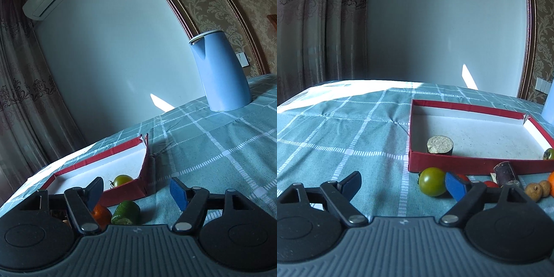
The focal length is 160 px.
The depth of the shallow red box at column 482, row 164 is 0.188 meters.
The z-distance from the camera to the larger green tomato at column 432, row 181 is 0.158 meters.
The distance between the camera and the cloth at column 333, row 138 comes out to 0.244 meters.
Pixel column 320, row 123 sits 0.279 meters from the camera.
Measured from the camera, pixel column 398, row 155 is 0.228 meters away.
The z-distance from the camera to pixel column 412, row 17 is 0.908 meters.
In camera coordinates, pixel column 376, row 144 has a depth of 0.243 meters.
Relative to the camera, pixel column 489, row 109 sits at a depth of 0.348 meters.
